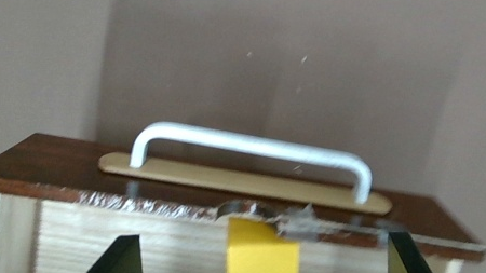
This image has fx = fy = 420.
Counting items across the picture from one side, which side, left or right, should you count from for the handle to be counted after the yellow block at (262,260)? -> Right
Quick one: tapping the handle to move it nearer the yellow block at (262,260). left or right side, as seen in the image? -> Left
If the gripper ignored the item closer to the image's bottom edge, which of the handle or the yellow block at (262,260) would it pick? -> The handle
